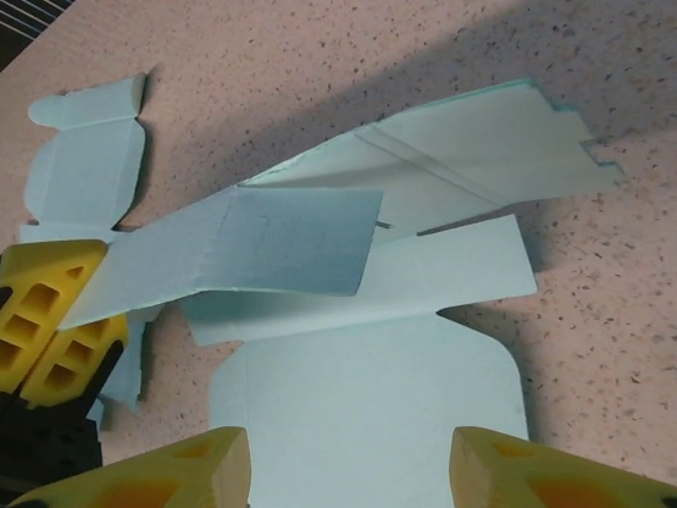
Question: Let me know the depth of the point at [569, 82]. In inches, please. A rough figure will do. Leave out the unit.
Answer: 9

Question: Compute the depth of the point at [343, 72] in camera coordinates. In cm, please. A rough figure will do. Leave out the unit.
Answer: 30

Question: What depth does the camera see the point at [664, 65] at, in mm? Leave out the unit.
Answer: 196

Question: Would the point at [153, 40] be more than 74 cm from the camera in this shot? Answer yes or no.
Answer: No

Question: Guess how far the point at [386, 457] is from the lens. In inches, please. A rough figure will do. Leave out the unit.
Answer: 10

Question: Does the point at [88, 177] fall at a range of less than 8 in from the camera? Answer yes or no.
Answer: No

